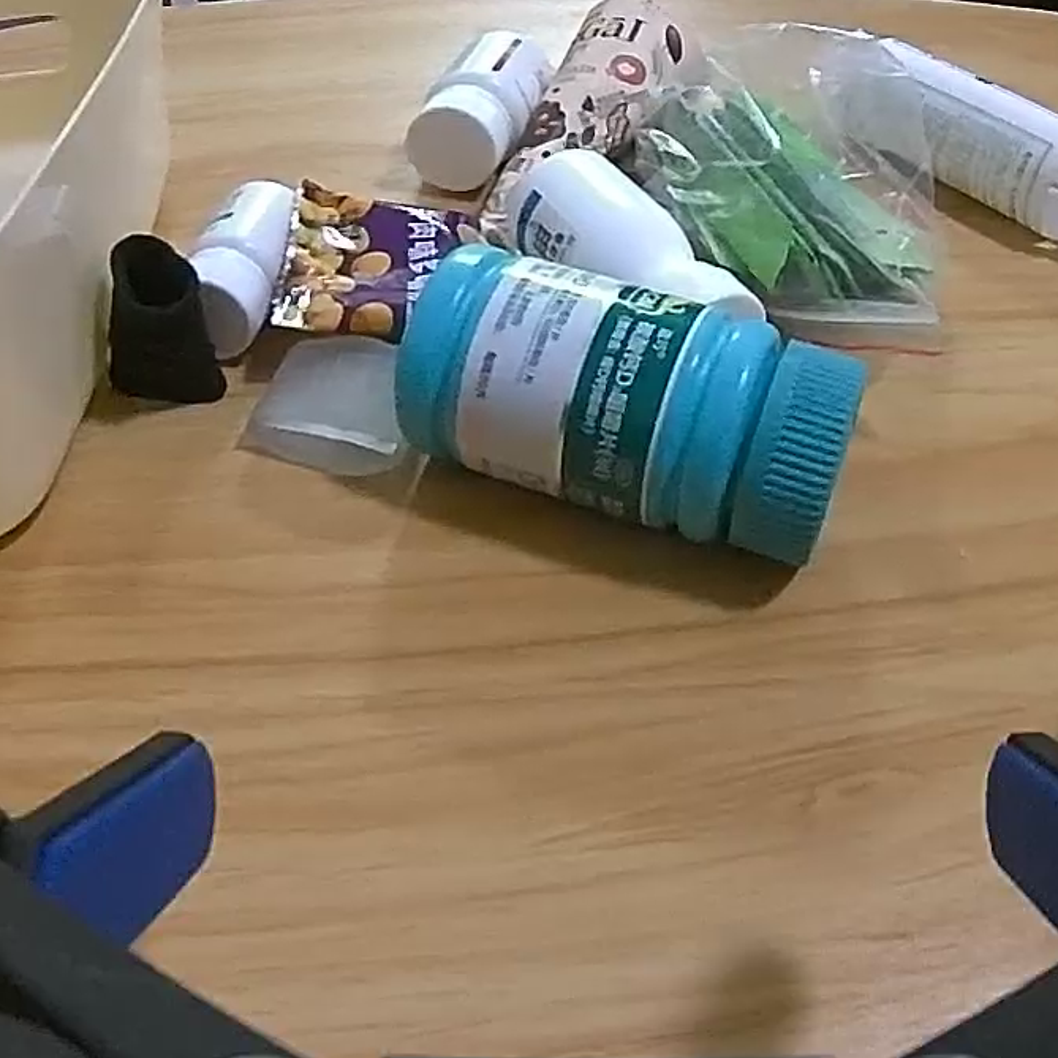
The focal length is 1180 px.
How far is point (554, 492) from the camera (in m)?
0.241
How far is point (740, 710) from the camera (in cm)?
21.9
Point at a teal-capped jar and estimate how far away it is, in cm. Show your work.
Position in the image: (604, 394)
Endpoints: (403, 337), (842, 463)
Apparent span = sqrt((842 - 403)**2 + (463 - 337)**2) = 457 px
True span ~ 9.0 cm
Distance = focal length * true span / apparent span = 1180 * 9.0 / 457 = 23.2 cm
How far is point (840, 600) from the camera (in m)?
0.241
